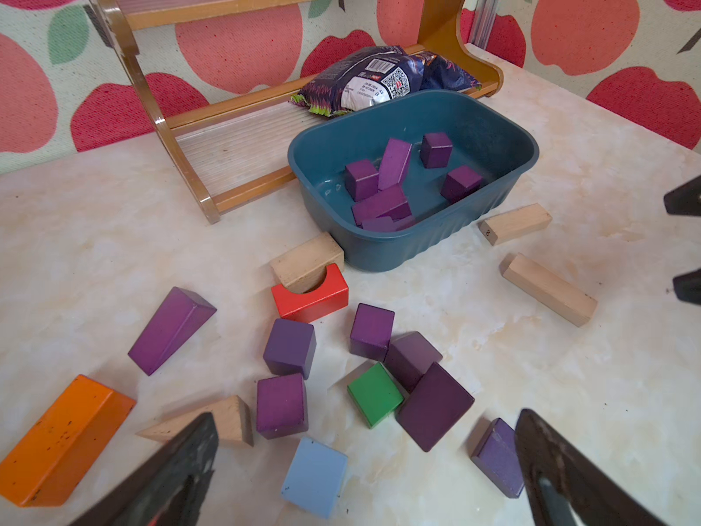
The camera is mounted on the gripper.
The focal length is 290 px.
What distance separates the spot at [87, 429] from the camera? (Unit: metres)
0.188 metres
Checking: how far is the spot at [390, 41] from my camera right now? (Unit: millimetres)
529 millimetres
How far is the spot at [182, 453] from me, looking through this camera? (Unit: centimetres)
8.1 centimetres
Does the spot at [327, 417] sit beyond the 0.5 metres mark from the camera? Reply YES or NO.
NO
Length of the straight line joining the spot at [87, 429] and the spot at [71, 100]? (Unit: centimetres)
39.4 centimetres
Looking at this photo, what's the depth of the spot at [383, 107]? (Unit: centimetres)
33.0 centimetres
